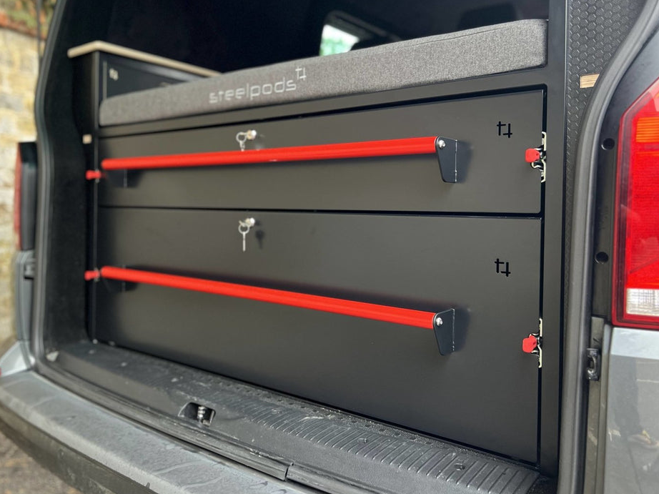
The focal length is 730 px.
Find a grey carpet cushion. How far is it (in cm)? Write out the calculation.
Position in the image: (343, 72)
Edge pixels: (102, 112), (544, 41)
Size in pixels = √((544 − 102)² + (112 − 41)²) = 448 px
Real size ≈ 103.1 cm
Distance from the camera = focal length × real size / size in pixels = 730 × 103.1 / 448 = 168.0 cm
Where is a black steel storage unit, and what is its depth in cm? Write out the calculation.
Position in the image: (334, 255)
Edge pixels: (94, 204), (538, 294)
Size in pixels = √((538 − 94)² + (294 − 204)²) = 453 px
Real size ≈ 106.4 cm
Distance from the camera = focal length × real size / size in pixels = 730 × 106.4 / 453 = 171.5 cm
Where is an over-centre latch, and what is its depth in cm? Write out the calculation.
Position in the image: (537, 158)
Edge pixels: (541, 133), (542, 182)
Size in pixels = √((542 − 541)² + (182 − 133)²) = 49 px
Real size ≈ 9.7 cm
Distance from the camera = focal length × real size / size in pixels = 730 × 9.7 / 49 = 144.5 cm
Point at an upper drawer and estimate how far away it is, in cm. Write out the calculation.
Position in the image: (349, 180)
Edge pixels: (101, 180), (539, 143)
Size in pixels = √((539 − 101)² + (180 − 143)²) = 440 px
Real size ≈ 101.1 cm
Distance from the camera = focal length × real size / size in pixels = 730 × 101.1 / 440 = 167.7 cm
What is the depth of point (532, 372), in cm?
147.2
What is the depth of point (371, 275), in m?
1.684
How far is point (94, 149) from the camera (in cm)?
231.5
